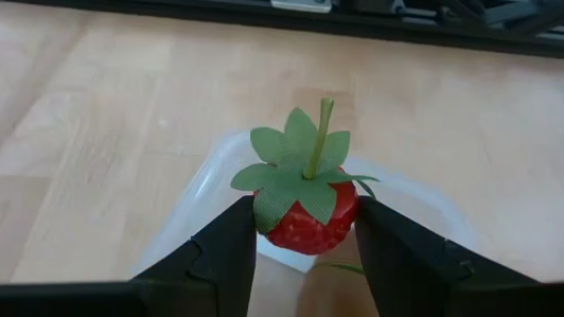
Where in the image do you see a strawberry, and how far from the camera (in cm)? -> (306, 210), 9.6 cm
